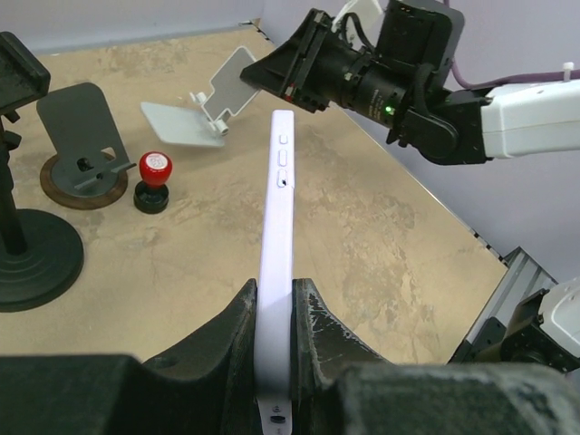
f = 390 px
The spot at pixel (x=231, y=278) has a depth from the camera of 47 cm.
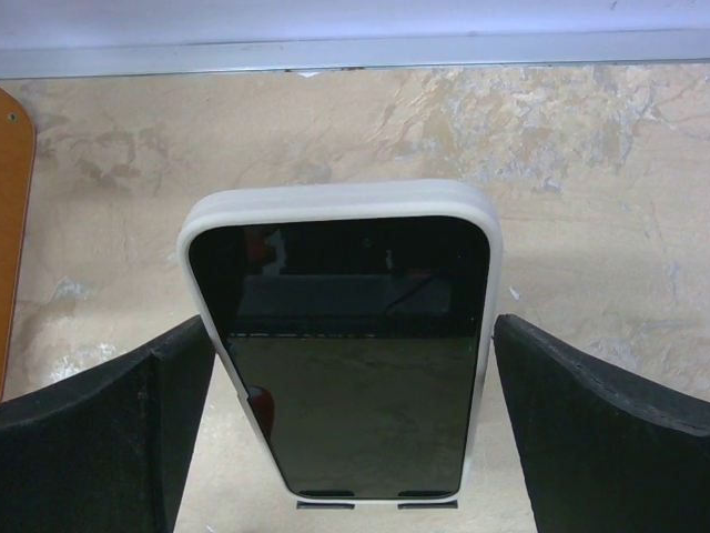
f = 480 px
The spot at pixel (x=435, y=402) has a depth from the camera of 15 cm.
